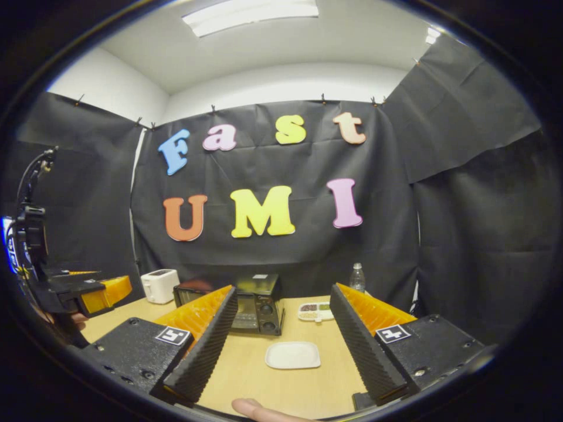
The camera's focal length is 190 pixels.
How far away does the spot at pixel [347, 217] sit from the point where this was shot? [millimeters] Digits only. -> 977
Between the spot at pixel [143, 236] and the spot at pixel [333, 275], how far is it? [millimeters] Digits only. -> 1242
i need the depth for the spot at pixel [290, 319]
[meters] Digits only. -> 0.614
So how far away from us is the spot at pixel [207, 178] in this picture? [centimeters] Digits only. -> 106.9
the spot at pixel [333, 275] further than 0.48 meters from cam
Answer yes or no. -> yes
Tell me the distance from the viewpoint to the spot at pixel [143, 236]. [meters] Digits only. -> 0.988
